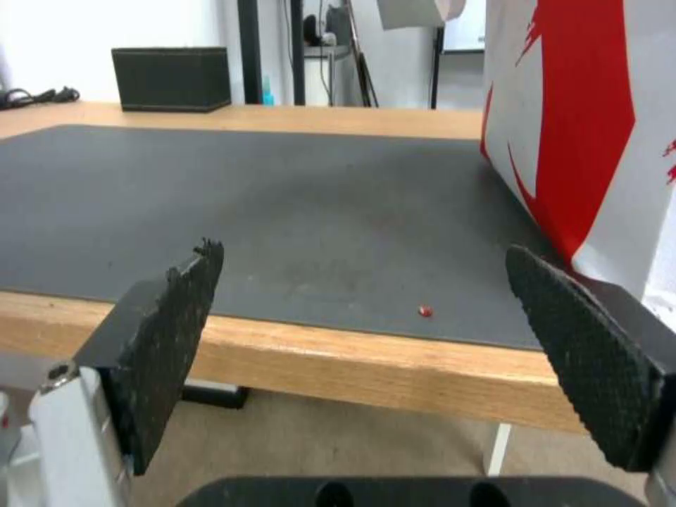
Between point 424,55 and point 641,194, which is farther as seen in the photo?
point 424,55

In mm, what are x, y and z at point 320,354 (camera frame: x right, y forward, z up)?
(-11, 202, -46)

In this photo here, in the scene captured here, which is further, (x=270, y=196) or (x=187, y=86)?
(x=187, y=86)

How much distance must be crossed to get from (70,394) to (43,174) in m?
0.473

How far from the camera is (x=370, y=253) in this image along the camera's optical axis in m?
0.270

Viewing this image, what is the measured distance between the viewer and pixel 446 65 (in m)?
2.776

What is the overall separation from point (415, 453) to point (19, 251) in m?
1.013

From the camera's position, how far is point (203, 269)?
0.368ft

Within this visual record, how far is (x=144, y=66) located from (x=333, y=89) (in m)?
1.354

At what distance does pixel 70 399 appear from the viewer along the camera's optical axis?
2.56 inches

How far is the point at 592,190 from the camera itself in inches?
7.62

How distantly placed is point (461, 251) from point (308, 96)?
179.3 centimetres

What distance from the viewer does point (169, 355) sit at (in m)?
0.090

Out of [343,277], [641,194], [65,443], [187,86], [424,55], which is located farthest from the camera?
[424,55]

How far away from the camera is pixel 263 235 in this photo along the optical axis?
289 mm

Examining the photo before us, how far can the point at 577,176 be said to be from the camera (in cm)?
20.4

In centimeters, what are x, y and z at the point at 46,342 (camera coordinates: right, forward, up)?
(-19.5, 22.5, -4.6)

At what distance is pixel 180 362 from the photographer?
0.314 ft

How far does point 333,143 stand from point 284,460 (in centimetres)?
79.5

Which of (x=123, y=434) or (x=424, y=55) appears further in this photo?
(x=424, y=55)

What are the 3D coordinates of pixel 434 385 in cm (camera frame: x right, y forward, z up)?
(5.4, 19.6, -5.8)

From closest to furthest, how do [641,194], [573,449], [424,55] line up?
[641,194]
[573,449]
[424,55]

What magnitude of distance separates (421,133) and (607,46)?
394 millimetres
